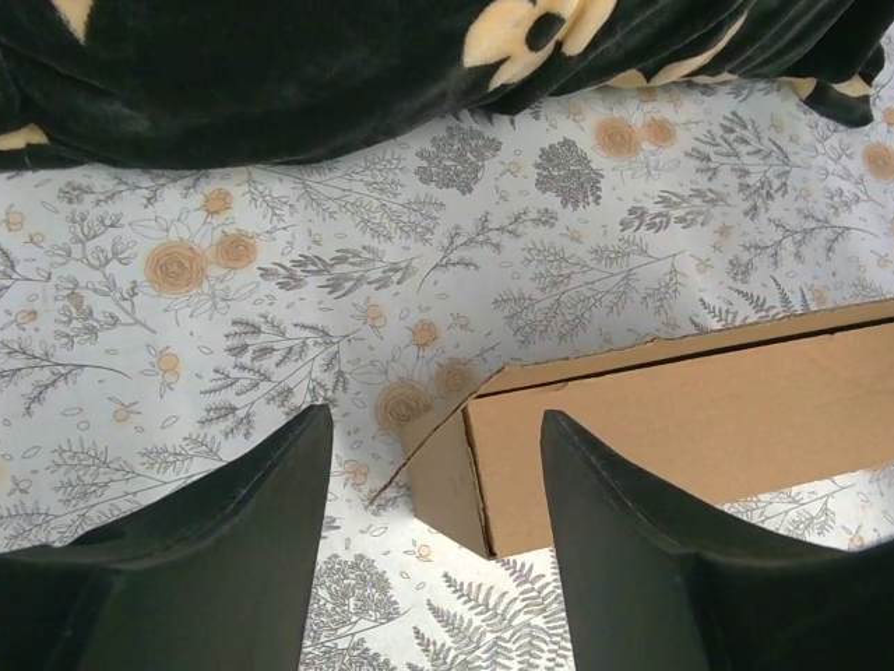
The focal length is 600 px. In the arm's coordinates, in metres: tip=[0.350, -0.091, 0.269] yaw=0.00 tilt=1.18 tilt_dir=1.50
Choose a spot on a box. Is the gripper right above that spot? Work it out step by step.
Box: pixel (756, 408)
Where the gripper would land: (369, 484)
Error right in the image ~ 0.148 m
Error up in the image ~ 0.022 m
Image right, in the arm's axes = (cos(yaw), sin(yaw)) = (cos(0.00), sin(0.00)) = (1.000, 0.000)
Image up, in the arm's axes = (-sin(yaw), cos(yaw)) = (0.000, 1.000)
Move = error right * image right + error up * image up = 0.148 * (1.000, 0.000) + 0.022 * (0.000, 1.000) = (0.148, 0.022) m
Goal = tip + move = (0.350, -0.091) + (0.148, 0.022) = (0.498, -0.069) m
Length of the move = sqrt(0.148**2 + 0.022**2) = 0.150 m
Lined up (within 0.02 m)? 0.150 >= 0.02, so no
